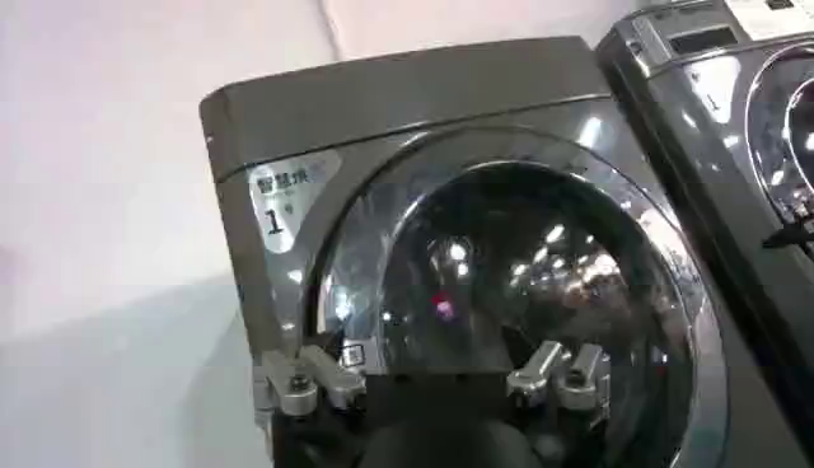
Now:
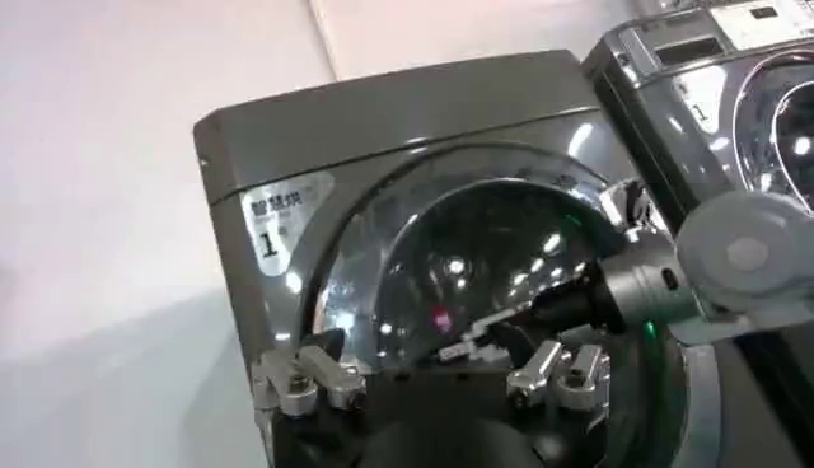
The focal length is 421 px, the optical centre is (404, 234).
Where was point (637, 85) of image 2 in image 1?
[649, 75]
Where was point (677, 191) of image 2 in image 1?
[687, 182]
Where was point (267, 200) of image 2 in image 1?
[274, 177]
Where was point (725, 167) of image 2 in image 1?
[736, 158]
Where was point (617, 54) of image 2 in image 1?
[630, 42]
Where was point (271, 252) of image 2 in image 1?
[277, 229]
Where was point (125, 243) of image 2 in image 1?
[128, 226]
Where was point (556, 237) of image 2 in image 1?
[560, 225]
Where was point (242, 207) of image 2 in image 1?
[248, 185]
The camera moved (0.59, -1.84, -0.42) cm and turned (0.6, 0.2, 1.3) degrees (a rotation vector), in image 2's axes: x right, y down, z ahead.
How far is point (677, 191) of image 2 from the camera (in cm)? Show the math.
Same point in image 1: (687, 182)
Lens distortion: small
Corrected for the turn = (687, 182) rotated by (-0.6, -0.2, -1.3) degrees = (683, 180)
Shift in y = 180 − 191 = -11 px
Pixels from centre = 180 − 234 = -54 px
Depth = (focal length × move down − pixels from centre × move ahead) / shift = (421 × (-1.84) − (-54) × (-0.42)) / (-11) = (-774.64 − 22.68) / (-11) = -797.32 / (-11) = 72.5 cm
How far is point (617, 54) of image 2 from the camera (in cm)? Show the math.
Same point in image 1: (630, 42)
Lens distortion: small
Corrected for the turn = (630, 42) rotated by (-0.6, -0.2, -1.3) degrees = (623, 43)
Shift in y = 43 − 54 = -11 px
Pixels from centre = 43 − 234 = -191 px
Depth = (focal length × move down − pixels from centre × move ahead) / shift = (421 × (-1.84) − (-191) × (-0.42)) / (-11) = (-774.64 − 80.22) / (-11) = -854.86 / (-11) = 77.7 cm
